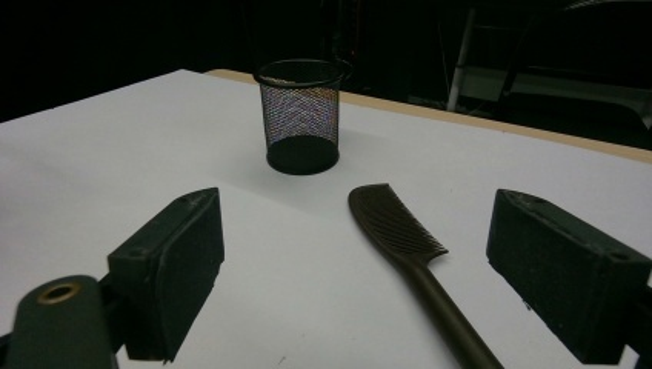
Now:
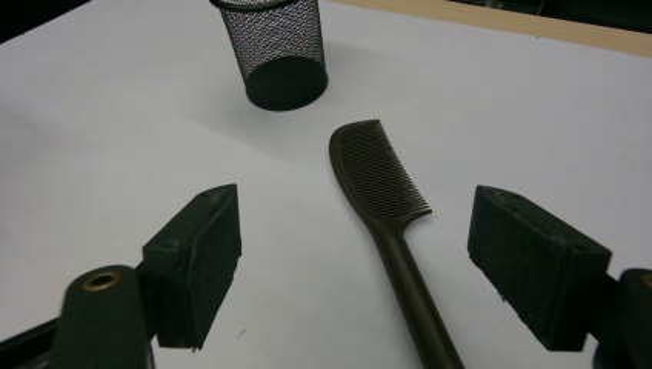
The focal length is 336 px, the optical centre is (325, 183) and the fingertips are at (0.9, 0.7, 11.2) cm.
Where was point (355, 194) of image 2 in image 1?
[379, 236]
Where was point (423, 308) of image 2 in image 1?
[457, 322]
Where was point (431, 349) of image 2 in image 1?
[471, 356]
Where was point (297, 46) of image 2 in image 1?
[317, 125]
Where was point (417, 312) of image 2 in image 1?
[452, 327]
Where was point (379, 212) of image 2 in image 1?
[402, 250]
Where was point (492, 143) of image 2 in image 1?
[487, 203]
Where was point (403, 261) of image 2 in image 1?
[432, 287]
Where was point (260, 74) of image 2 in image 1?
[282, 145]
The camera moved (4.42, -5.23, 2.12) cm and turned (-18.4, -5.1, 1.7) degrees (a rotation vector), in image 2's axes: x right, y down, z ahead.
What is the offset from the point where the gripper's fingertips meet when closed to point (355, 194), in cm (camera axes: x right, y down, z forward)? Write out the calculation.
Match in image 1: (379, 236)
Lens distortion: small
With the camera's turn undone = (379, 236) rotated by (18.4, 5.1, -1.7) degrees = (411, 125)
Parallax in y = 125 - 194 = -69 px
Pixels from centre = 125 - 183 = -58 px
Depth = (focal length * move down - pixels from centre * move ahead) / parallax = (336 * (-5.23) - (-58) * 2.12) / (-69) = (-1757.28 - (-122.96)) / (-69) = -1634.32 / (-69) = 23.7 cm
Right of the camera = (x - centre x) * depth / focal length = (355 - 325) * 23.7 / 336 = 2.1 cm
Down from the camera = (y - centre y) * depth / focal length = (194 - 183) * 23.7 / 336 = 0.8 cm
Offset = (right, down, depth) - fingertips = (2.1, 0.8, 23.7) - (0.9, 0.7, 11.2) = (1.2, 0.1, 12.5) cm
Would the fingertips close on that exact spot? no
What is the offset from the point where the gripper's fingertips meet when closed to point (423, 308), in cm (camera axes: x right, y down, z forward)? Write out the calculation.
Match in image 1: (457, 322)
Lens distortion: small
With the camera's turn undone = (457, 322) rotated by (18.4, 5.1, -1.7) degrees = (484, 206)
Parallax in y = 206 - 308 = -102 px
Pixels from centre = 206 - 183 = 23 px
Depth = (focal length * move down - pixels from centre * move ahead) / parallax = (336 * (-5.23) - 23 * 2.12) / (-102) = (-1757.28 - 48.76) / (-102) = -1806.04 / (-102) = 17.7 cm
Right of the camera = (x - centre x) * depth / focal length = (423 - 325) * 17.7 / 336 = 5.2 cm
Down from the camera = (y - centre y) * depth / focal length = (308 - 183) * 17.7 / 336 = 6.6 cm
Offset = (right, down, depth) - fingertips = (5.2, 6.6, 17.7) - (0.9, 0.7, 11.2) = (4.3, 5.9, 6.5) cm
Would the fingertips close on that exact spot? no
